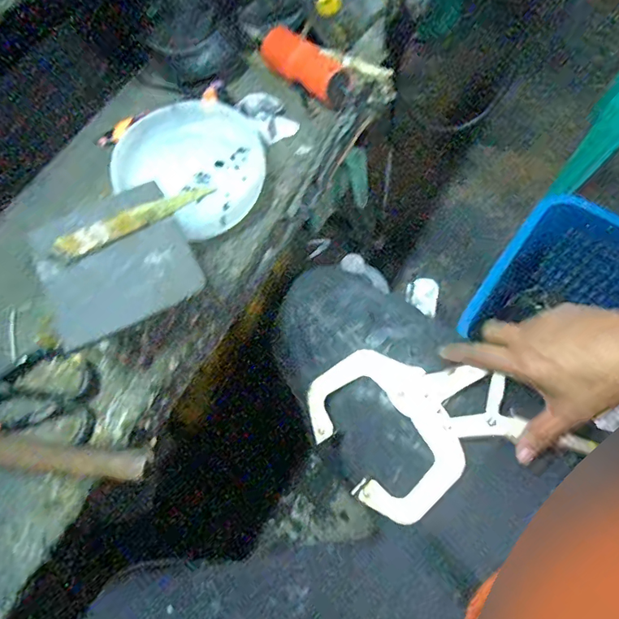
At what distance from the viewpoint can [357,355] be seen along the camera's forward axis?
1.551ft

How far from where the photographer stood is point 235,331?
463 millimetres

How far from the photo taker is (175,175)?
1.575 ft

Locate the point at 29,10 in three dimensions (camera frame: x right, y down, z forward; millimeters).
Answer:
(-304, -325, 500)

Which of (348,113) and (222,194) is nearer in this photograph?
(222,194)

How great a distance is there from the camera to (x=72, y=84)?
1.763ft

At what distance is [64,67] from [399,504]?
0.595m

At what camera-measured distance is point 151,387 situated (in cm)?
41.4

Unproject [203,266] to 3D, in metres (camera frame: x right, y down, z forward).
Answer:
(-0.101, -0.041, 0.440)

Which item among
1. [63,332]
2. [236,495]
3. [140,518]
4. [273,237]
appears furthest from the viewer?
[273,237]

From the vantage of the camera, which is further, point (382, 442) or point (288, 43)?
point (288, 43)

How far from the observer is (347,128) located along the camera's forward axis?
525 mm

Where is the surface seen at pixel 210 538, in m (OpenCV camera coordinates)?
(-0.089, 0.206, 0.414)

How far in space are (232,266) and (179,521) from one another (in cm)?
23.8

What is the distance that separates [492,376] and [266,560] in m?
0.269

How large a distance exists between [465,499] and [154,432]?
0.291 m

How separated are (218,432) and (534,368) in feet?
0.951

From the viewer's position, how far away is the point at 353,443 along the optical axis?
1.530 feet

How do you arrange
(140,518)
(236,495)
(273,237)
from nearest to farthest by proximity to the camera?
(140,518) → (236,495) → (273,237)

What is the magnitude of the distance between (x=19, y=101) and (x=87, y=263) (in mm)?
293

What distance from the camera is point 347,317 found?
0.499 metres

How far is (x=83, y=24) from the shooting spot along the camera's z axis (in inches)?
20.54

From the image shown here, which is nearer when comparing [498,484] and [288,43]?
[498,484]
